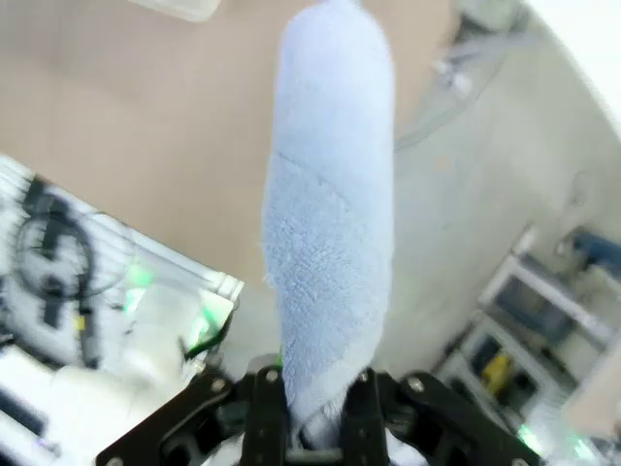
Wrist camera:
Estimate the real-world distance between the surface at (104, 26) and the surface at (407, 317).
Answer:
173.6 centimeters
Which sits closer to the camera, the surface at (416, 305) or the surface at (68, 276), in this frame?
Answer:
the surface at (68, 276)
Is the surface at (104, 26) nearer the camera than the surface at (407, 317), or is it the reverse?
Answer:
the surface at (104, 26)
